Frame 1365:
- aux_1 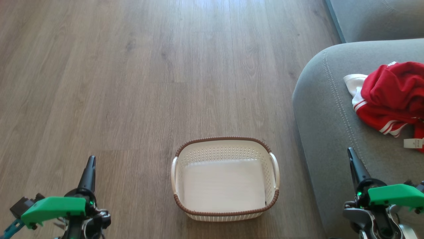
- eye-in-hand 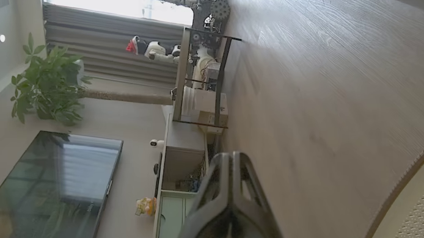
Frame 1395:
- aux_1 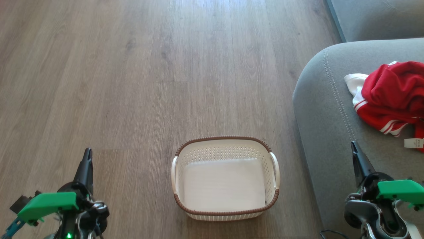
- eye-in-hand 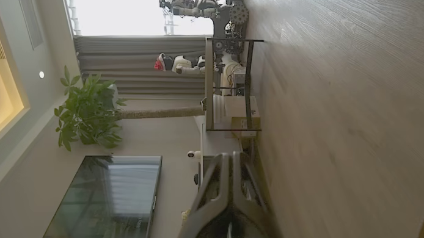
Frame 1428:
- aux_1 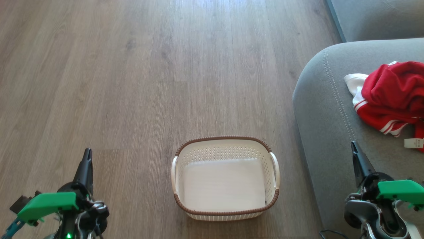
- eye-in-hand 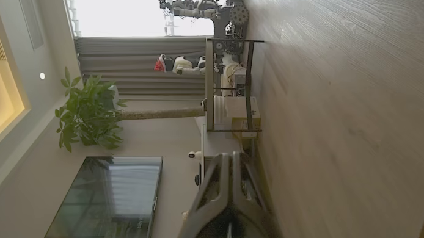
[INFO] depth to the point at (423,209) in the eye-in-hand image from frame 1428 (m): 0.7
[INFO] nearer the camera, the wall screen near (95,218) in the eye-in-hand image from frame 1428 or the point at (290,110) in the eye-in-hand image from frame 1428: point at (290,110) in the eye-in-hand image from frame 1428
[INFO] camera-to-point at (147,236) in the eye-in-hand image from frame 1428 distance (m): 2.3
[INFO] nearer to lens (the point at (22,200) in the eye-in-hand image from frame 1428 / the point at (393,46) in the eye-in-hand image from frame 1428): point at (393,46) in the eye-in-hand image from frame 1428
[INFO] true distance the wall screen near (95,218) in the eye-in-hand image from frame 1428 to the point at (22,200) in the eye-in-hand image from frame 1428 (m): 0.8
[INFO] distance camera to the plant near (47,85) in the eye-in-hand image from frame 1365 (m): 3.4
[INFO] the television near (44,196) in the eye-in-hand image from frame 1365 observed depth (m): 2.4
